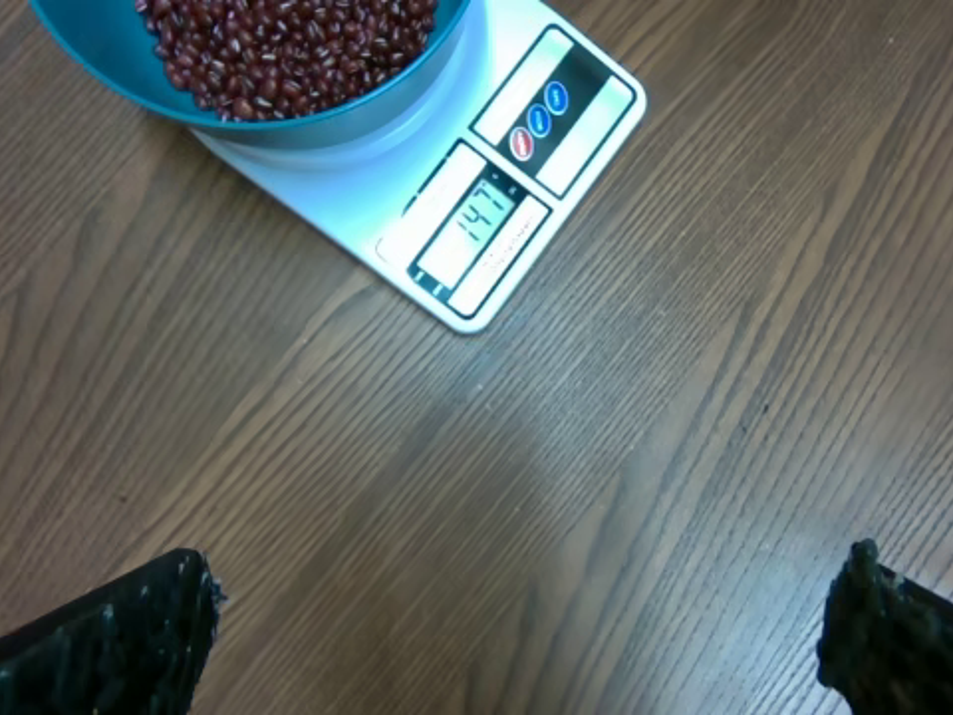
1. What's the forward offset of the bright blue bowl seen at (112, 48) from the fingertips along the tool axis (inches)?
7.8 inches.
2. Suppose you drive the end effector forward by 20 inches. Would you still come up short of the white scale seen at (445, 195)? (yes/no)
No.
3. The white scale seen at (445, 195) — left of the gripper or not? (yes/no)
Yes.
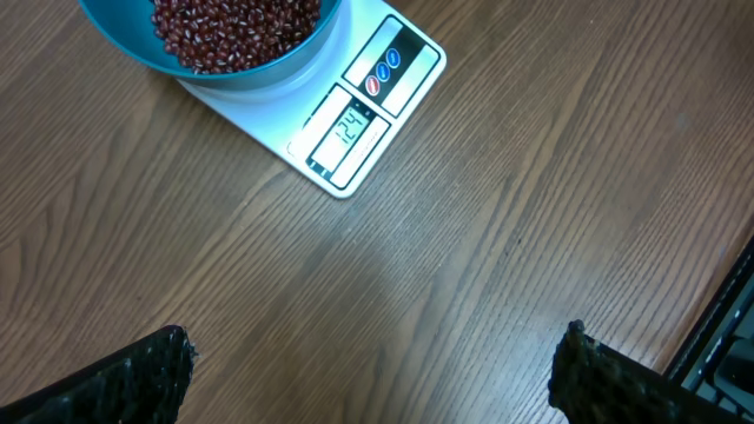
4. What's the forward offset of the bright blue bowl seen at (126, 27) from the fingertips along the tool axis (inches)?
7.8 inches.
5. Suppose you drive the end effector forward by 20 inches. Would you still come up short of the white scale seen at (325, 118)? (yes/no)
No.
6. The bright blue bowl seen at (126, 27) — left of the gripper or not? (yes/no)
Yes.
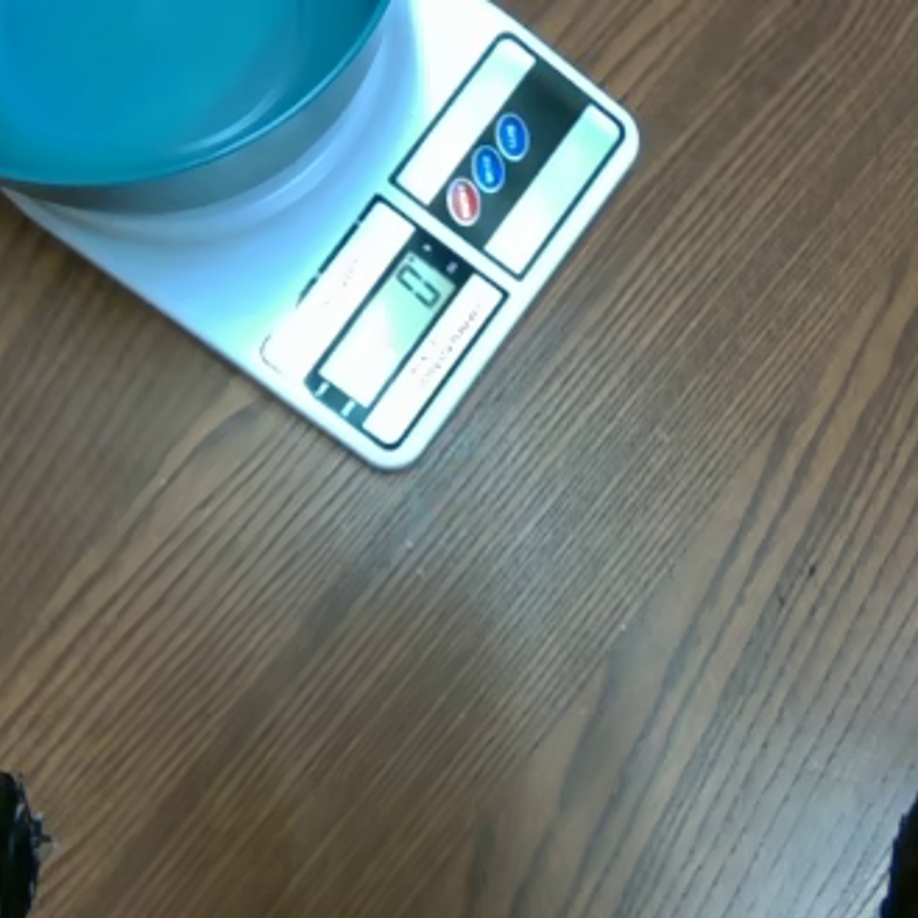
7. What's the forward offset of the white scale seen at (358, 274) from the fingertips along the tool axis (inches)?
9.1 inches.
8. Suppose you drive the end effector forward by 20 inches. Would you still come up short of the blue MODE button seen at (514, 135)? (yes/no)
No.
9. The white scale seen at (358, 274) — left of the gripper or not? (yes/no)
Yes.
